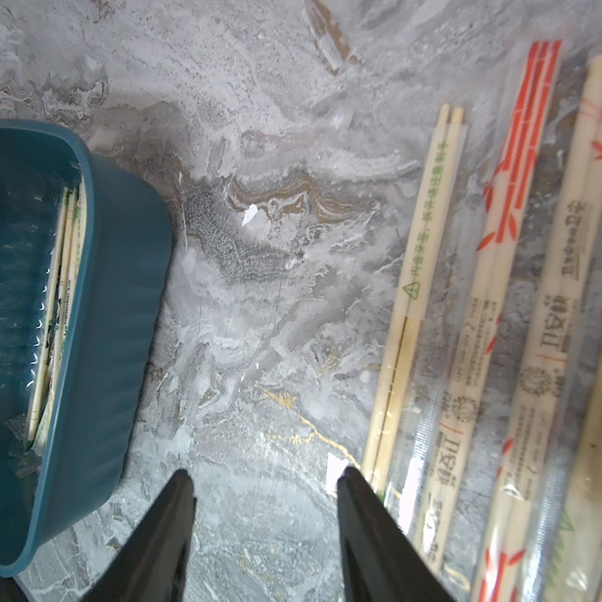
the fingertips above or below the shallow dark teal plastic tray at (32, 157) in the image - Below.
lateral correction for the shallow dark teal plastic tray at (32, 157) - Left.
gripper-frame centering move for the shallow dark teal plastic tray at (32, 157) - Left 0.171 m / up 0.064 m.
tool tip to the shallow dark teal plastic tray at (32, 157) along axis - 0.191 m.
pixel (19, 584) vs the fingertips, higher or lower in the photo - Lower.
